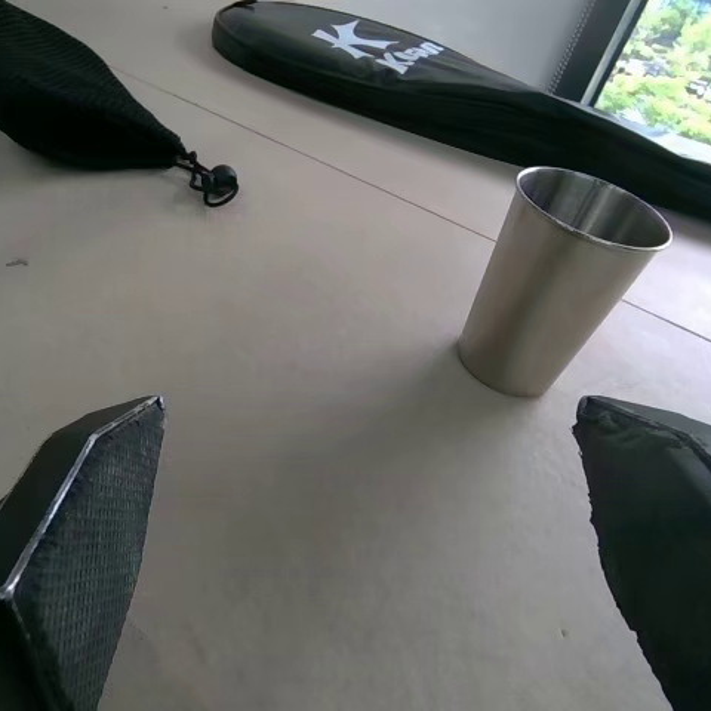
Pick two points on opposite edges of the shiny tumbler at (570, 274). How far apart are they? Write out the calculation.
Real size ≈ 9.1 cm
Edges: (526, 396), (604, 180)
Size in pixels = √((604 - 526)² + (396 - 180)²) = 230 px
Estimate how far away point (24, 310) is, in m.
0.215
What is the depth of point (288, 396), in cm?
21.0
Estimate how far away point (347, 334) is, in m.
0.247
